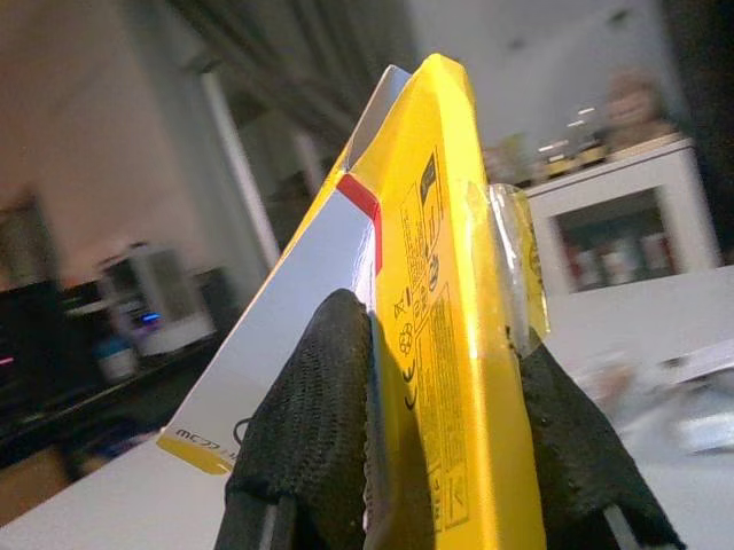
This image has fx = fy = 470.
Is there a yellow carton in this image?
yep

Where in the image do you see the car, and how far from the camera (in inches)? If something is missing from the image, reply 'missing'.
missing

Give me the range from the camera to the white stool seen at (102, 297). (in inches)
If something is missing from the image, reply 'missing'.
missing

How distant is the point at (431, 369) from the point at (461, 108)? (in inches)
about 1.9 inches

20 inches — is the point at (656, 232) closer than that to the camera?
nope

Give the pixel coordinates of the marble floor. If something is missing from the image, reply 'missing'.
missing

